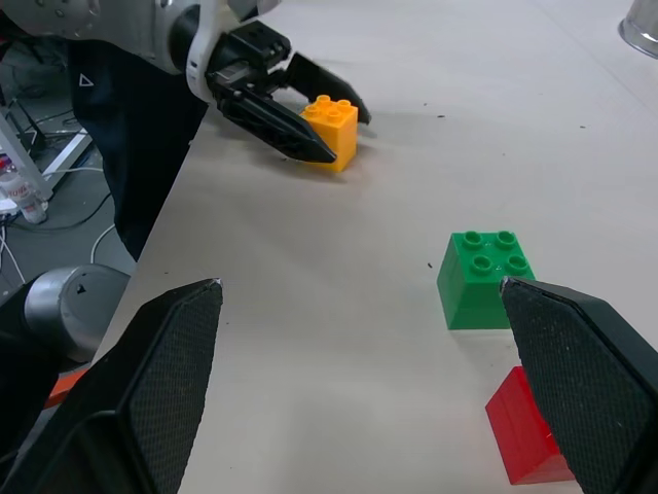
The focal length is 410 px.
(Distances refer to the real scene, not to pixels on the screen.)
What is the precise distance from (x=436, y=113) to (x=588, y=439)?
299 millimetres

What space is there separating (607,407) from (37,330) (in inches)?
15.13

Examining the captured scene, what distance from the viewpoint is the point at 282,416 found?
6.58 inches

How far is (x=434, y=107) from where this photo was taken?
0.34m

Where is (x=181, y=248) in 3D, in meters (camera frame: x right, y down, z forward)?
(-0.084, 0.003, 0.246)

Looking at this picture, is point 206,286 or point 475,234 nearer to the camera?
point 206,286

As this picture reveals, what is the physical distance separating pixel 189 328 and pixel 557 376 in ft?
0.24

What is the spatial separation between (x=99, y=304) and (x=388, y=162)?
0.844 feet

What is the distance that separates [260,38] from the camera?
0.26m

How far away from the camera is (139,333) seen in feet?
0.23

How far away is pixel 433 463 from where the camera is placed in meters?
0.15

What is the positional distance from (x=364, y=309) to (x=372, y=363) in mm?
30

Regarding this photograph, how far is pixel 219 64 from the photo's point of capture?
0.840 feet

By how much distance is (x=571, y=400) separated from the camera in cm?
7.5

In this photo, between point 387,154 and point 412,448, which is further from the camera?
point 387,154

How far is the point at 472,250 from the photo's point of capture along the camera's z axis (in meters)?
0.19

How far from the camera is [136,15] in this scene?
10.03 inches

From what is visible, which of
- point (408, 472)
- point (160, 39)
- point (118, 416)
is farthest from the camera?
point (160, 39)

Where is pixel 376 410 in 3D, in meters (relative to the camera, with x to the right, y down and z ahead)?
(0.023, 0.069, 0.170)

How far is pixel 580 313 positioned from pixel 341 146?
21.3 centimetres

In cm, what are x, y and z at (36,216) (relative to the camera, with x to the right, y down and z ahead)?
(-82.7, -7.9, 117.8)

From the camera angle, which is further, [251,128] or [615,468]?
[251,128]

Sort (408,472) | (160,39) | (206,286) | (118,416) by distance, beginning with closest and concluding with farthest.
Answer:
(118,416)
(206,286)
(408,472)
(160,39)
